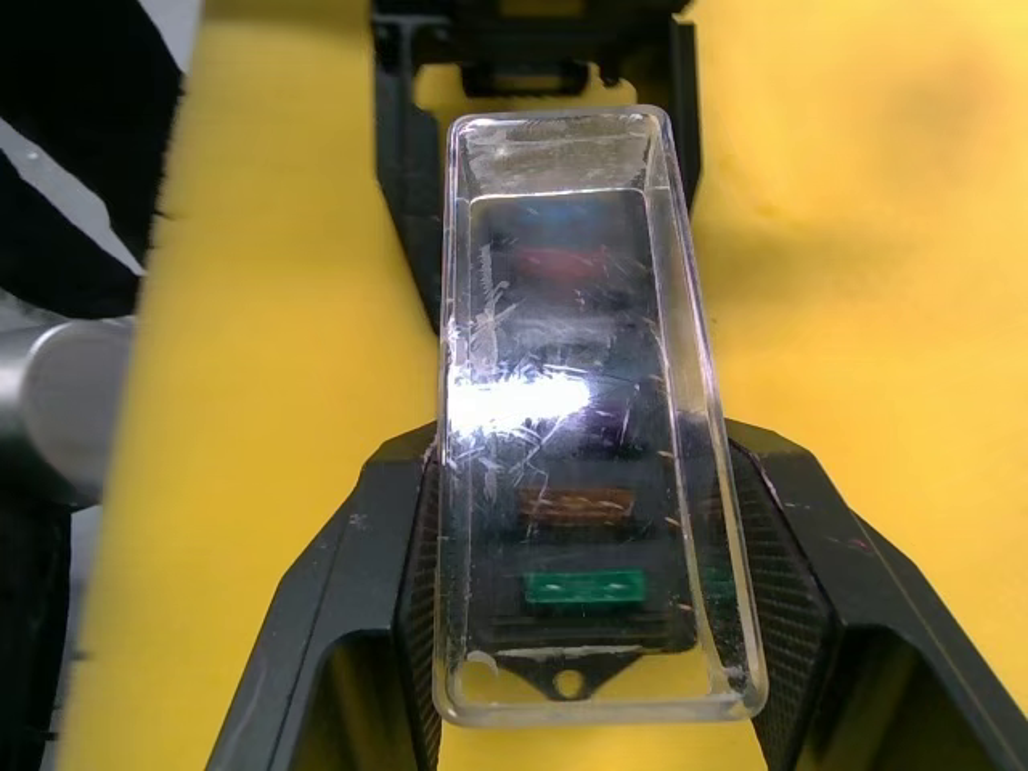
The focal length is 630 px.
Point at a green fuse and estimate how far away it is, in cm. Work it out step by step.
Pixel: (601, 587)
Edge pixels: (526, 587), (644, 587)
Span in the image = 644 − 526 = 118 px
Physical span ≈ 1.6 cm
Depth = focal length × physical span / span in the image = 630 × 1.6 / 118 = 8.5 cm
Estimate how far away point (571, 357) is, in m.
0.099
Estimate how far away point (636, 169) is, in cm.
11.3
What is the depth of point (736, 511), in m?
0.081
